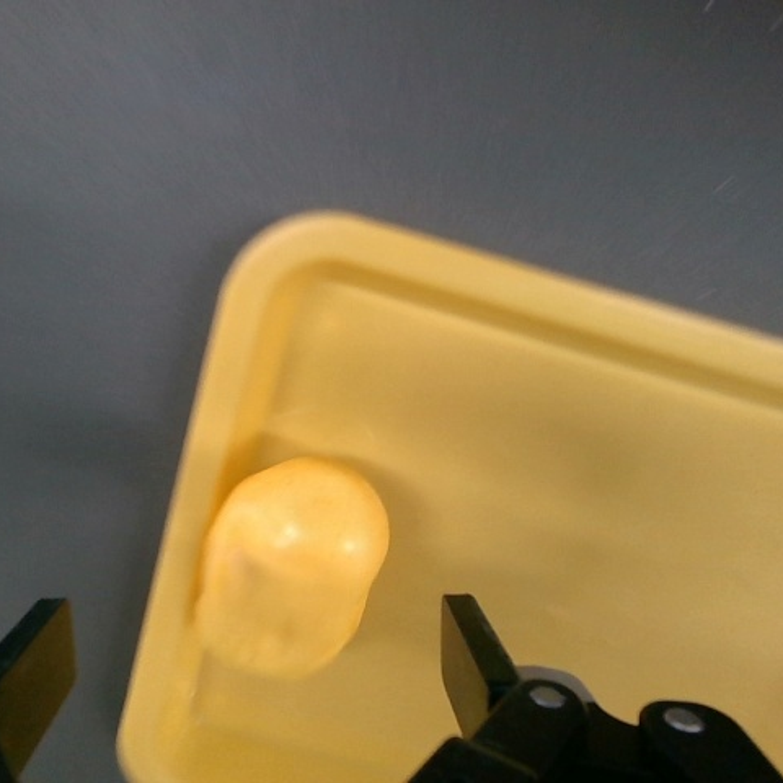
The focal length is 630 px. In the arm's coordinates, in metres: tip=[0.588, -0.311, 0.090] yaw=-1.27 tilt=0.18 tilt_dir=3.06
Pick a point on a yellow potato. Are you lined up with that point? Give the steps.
Yellow potato: at (296, 561)
Where the gripper would land: (276, 554)
Offset right in the image ≈ 0.006 m
Offset up in the image ≈ -0.003 m
Image right, in the arm's axes = (cos(yaw), sin(yaw)) = (cos(-1.27), sin(-1.27)) = (0.296, -0.955)
Image up, in the arm's axes = (-sin(yaw), cos(yaw)) = (0.955, 0.296)
Move = offset right × image right + offset up × image up = 0.006 × (0.296, -0.955) + (-0.003) × (0.955, 0.296) = (-0.001, -0.007) m
Target = tip + move = (0.588, -0.311) + (-0.001, -0.007) = (0.587, -0.318) m
Length of the move = √((-0.001)² + (-0.007)²) = 0.007 m
Lined up (within 0.02 m)? 0.007 < 0.02, so yes
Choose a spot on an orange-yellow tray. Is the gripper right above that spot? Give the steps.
Orange-yellow tray: at (555, 423)
Where the gripper would land: (276, 554)
Offset right in the image ≈ 0.102 m
Offset up in the image ≈ 0.030 m
Image right, in the arm's axes = (cos(yaw), sin(yaw)) = (cos(-1.27), sin(-1.27)) = (0.296, -0.955)
Image up, in the arm's axes = (-sin(yaw), cos(yaw)) = (0.955, 0.296)
Move = offset right × image right + offset up × image up = 0.102 × (0.296, -0.955) + 0.030 × (0.955, 0.296) = (0.059, -0.089) m
Target = tip + move = (0.588, -0.311) + (0.059, -0.089) = (0.647, -0.400) m
Length of the move = √(0.059² + (-0.089)²) = 0.107 m
Lined up (within 0.02 m)? 0.107 ≥ 0.02, so no
